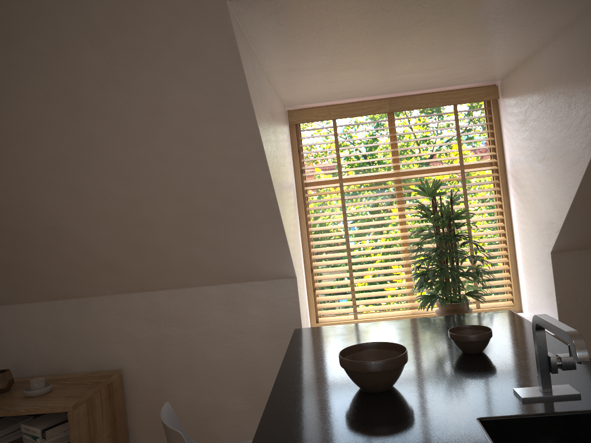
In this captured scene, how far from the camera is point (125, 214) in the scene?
99.9 inches

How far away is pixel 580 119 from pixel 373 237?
5.06 feet

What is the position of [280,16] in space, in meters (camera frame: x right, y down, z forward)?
(-0.05, -0.68, 1.89)

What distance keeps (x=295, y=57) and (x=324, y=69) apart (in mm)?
303

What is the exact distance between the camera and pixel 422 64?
9.17 ft

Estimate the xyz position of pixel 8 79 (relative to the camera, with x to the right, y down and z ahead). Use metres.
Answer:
(-1.08, -0.45, 1.92)

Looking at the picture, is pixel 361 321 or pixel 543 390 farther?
pixel 361 321

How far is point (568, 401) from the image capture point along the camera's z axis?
4.25ft

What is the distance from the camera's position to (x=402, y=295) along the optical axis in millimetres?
3630

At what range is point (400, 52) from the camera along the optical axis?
251 cm

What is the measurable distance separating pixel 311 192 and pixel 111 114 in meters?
1.87

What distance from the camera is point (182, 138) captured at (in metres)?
2.16

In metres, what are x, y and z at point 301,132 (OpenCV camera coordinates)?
(0.04, -0.48, 3.71)

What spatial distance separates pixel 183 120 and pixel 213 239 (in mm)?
818

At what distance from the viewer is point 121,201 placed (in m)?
2.47

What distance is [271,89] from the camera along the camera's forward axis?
2770 mm

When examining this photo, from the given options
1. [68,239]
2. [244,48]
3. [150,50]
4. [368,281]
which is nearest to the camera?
[150,50]

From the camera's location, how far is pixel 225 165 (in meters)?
2.30

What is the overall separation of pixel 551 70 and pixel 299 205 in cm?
178

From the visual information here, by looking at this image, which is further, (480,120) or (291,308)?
(480,120)

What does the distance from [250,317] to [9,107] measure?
1714 millimetres

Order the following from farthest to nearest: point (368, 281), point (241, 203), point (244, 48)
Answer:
point (368, 281)
point (241, 203)
point (244, 48)

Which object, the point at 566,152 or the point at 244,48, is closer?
the point at 244,48
